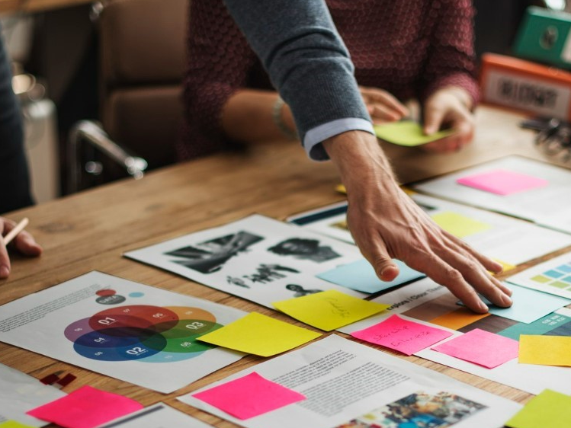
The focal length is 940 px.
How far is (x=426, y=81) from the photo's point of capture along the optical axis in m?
1.99

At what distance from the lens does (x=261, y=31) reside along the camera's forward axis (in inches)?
51.2

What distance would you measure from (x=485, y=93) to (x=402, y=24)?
255mm

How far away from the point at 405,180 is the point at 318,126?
38 centimetres

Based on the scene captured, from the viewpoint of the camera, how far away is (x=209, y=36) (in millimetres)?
1801

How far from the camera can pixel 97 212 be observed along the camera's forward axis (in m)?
1.43

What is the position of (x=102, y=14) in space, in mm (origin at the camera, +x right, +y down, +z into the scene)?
(-425, -465, 2205)

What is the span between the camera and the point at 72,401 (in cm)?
89

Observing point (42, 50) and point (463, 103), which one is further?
point (42, 50)

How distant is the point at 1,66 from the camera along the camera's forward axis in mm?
1708

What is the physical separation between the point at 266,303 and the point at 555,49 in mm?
1132

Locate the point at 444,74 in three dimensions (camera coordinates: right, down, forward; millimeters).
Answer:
(332, -292, 1937)

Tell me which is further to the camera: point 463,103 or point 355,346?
point 463,103

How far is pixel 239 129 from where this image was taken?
1.75 meters

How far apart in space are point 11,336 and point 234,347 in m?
0.25

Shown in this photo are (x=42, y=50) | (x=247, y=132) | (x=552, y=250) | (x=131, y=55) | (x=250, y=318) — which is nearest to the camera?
(x=250, y=318)

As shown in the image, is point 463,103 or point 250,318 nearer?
point 250,318

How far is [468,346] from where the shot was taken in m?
0.99

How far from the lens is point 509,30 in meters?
3.88

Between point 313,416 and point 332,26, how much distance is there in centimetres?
62

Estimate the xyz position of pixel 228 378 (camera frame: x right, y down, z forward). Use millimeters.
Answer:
(-57, 164, 935)

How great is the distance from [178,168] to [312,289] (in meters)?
0.55

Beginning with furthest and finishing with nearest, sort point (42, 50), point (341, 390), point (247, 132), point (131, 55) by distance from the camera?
1. point (42, 50)
2. point (131, 55)
3. point (247, 132)
4. point (341, 390)
